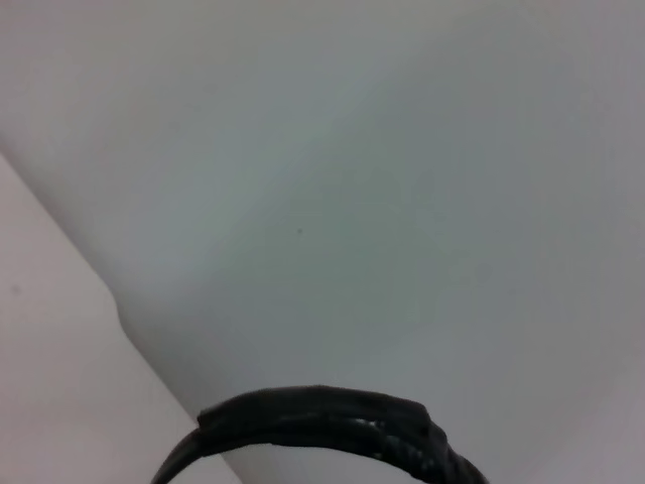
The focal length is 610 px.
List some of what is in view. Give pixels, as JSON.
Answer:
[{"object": "thick black ribbed arched handle", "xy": [323, 417]}]

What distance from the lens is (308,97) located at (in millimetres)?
516

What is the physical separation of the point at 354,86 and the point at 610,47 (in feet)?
0.626

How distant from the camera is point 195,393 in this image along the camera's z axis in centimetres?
51.4

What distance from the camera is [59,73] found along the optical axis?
607 millimetres

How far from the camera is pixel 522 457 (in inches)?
16.77

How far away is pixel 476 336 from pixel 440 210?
9.8 centimetres

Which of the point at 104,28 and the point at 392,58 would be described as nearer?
the point at 392,58

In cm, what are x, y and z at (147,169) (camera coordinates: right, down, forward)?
(-16.6, -6.8, 56.1)

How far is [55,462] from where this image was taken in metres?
0.354

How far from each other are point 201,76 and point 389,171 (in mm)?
201

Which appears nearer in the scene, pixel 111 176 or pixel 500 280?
pixel 500 280

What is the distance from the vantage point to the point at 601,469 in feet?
1.336

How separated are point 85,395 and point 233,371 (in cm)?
12.5

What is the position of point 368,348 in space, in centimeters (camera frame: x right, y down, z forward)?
(3.0, 8.1, 47.1)

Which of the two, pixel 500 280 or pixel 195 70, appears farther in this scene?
pixel 195 70

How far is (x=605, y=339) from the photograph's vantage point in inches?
16.36

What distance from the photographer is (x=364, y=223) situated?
0.485 m
